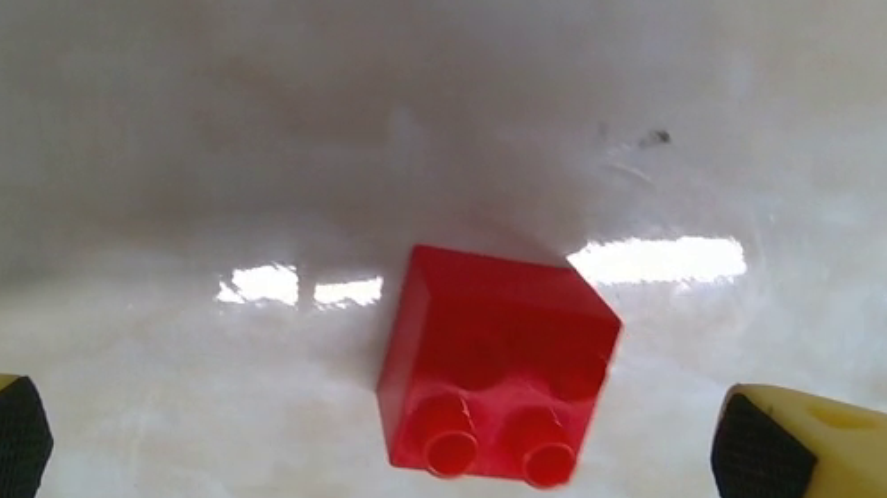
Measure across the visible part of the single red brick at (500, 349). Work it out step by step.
Actual span ≈ 3.6 cm
Opposite edges: (473, 476), (520, 261)
Span in the image = √((520 - 473)² + (476 - 261)²) = 220 px
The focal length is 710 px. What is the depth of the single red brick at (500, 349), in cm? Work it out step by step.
Distance from the camera = focal length × actual span / span in the image = 710 × 3.6 / 220 = 11.6 cm
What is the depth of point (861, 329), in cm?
13.6
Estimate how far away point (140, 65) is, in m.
0.110
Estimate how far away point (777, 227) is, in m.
0.129
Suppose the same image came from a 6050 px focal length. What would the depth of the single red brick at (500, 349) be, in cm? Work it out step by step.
Distance from the camera = focal length × actual span / span in the image = 6050 × 3.6 / 220 = 99.0 cm
